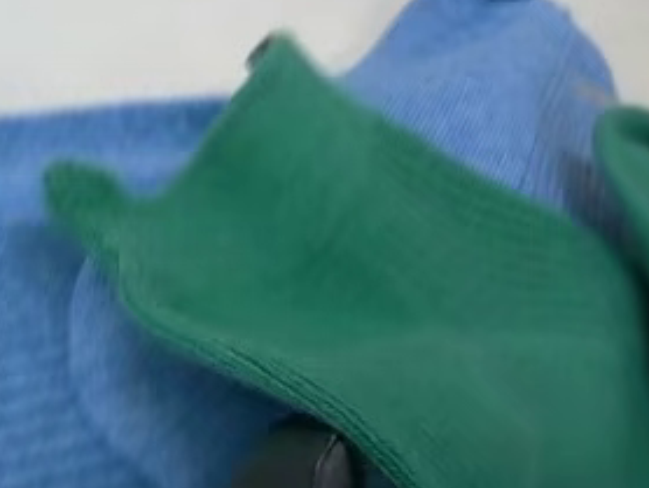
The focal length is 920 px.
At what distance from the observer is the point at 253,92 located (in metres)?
0.137

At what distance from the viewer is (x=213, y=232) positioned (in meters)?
0.124

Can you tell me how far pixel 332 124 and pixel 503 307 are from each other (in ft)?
0.123

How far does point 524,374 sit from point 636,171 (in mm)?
82

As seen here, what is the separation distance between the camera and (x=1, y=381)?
10.8 cm

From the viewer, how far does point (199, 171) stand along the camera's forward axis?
0.131m

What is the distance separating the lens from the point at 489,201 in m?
0.151

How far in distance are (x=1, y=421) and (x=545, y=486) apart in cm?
6.1

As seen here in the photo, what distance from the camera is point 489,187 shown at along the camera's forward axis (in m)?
0.154

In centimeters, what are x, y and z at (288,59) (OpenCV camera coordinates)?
(-0.5, -2.7, 14.4)

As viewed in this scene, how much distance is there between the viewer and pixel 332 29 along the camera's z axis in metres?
0.224

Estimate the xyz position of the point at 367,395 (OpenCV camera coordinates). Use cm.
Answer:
(0.4, 1.5, 9.2)

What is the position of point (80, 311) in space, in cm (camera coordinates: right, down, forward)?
(-2.9, 0.8, 11.6)

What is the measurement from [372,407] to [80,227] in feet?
0.150

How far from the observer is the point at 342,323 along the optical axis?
113mm

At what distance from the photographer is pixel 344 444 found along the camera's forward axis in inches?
3.31
